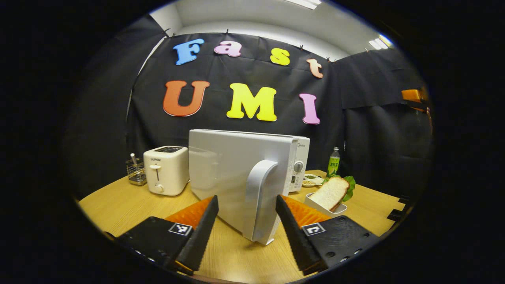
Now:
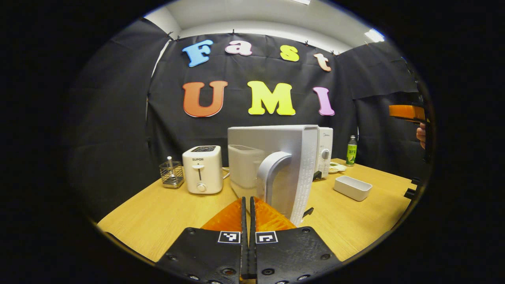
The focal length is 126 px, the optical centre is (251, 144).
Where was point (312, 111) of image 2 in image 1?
[295, 118]
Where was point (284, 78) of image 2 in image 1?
[269, 82]
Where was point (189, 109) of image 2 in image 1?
[168, 107]
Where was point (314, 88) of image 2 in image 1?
[300, 94]
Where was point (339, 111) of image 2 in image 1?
[325, 120]
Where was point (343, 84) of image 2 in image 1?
[334, 92]
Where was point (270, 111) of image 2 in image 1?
[250, 115]
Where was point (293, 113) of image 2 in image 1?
[274, 119]
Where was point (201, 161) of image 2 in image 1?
[158, 161]
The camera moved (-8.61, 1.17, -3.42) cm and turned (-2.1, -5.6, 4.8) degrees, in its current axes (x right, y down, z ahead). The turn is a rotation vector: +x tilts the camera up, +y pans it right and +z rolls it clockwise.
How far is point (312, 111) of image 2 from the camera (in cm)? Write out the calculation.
In image 1: (295, 118)
Lens distortion: too large to triangulate
Depth: about 89.5 cm
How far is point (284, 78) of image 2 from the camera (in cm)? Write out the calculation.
In image 1: (269, 82)
Lens distortion: too large to triangulate
Depth: about 85.9 cm
